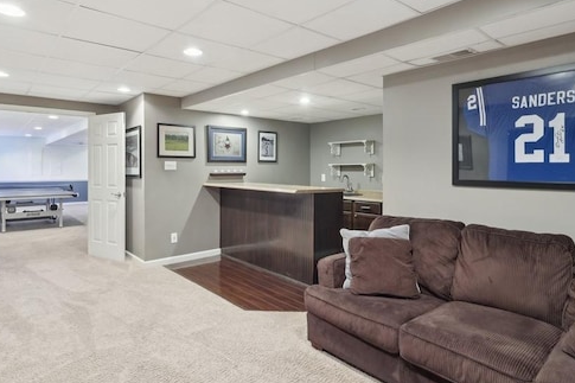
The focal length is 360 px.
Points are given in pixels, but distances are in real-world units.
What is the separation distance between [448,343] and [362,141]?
441cm

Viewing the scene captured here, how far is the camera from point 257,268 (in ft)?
16.0

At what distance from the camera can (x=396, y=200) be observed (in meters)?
3.53

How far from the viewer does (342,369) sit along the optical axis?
97.6 inches

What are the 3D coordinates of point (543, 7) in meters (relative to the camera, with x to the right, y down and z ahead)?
(1.41, -1.02, 2.02)

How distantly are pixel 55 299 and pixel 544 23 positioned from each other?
461 cm

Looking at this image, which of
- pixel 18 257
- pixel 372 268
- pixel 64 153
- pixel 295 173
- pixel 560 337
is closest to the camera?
pixel 560 337

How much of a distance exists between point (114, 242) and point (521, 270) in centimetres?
470

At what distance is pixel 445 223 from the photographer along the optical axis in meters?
2.74

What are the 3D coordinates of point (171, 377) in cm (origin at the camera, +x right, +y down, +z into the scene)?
(-74, 117, 233)

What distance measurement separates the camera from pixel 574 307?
202cm

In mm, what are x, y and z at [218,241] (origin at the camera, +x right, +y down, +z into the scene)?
(-1080, 764, 5662)

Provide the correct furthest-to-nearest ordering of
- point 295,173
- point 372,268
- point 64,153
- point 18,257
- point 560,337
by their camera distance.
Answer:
point 64,153 → point 295,173 → point 18,257 → point 372,268 → point 560,337

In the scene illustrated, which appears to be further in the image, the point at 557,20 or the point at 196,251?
the point at 196,251

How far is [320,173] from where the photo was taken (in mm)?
6967

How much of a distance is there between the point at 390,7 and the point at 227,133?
378cm

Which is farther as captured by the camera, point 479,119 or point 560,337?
point 479,119

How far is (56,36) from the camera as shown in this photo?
260cm

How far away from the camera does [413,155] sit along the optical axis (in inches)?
134

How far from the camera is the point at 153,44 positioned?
112 inches

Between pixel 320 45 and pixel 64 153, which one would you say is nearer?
pixel 320 45

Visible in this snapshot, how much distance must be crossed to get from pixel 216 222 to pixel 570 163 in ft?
14.3

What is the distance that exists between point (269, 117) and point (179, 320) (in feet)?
12.9
